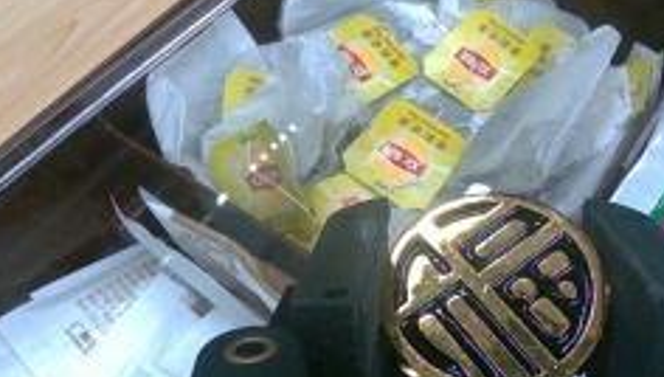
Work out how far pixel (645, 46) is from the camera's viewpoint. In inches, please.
The depth is 7.1 inches.
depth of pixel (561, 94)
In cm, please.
Its depth is about 15.8 centimetres.
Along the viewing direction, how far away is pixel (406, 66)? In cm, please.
19.6 centimetres, roughly.
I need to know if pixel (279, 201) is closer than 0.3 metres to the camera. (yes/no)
yes
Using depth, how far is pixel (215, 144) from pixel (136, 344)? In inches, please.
It's about 2.2 inches.
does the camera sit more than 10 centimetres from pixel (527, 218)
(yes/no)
no
